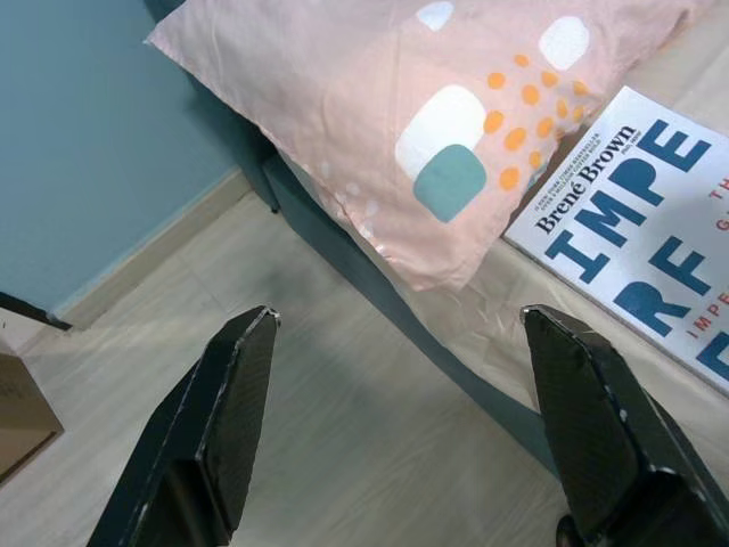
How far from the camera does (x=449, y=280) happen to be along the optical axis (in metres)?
0.346

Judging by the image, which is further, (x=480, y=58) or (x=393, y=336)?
(x=393, y=336)

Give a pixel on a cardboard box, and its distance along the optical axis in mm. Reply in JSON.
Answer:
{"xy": [22, 400], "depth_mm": 763}

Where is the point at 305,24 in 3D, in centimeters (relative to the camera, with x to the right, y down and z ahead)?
(-5.1, -19.5, 36.5)

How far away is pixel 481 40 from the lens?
32.6 centimetres

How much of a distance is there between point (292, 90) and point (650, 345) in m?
0.327

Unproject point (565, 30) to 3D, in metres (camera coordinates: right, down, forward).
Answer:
(0.141, -0.176, 0.337)

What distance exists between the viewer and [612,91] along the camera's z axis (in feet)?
1.201

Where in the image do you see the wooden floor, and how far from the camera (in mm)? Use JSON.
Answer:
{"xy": [319, 409], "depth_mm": 792}

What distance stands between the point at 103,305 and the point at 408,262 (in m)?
0.719

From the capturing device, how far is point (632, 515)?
2.76 inches

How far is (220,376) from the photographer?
0.078 meters

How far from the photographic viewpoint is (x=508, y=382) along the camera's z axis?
19.71 inches

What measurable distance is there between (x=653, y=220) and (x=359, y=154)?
21.9 centimetres

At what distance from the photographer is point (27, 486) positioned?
0.747 metres

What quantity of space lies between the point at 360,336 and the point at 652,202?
1.839ft

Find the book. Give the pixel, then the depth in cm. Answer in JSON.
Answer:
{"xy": [638, 241], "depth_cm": 34.0}

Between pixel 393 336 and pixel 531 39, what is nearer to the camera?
pixel 531 39

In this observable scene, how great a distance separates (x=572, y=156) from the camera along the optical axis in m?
0.368
